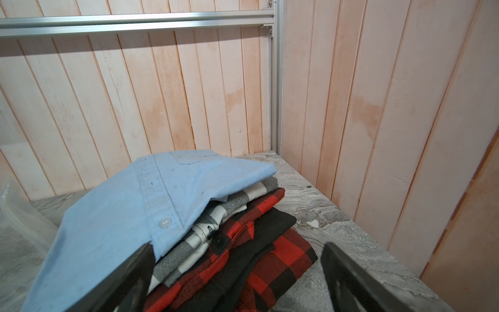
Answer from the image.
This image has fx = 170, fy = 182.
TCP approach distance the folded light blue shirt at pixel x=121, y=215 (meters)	0.096
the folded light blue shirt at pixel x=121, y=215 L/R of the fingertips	left
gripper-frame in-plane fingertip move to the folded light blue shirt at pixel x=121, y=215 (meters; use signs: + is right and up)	-0.147, -0.071
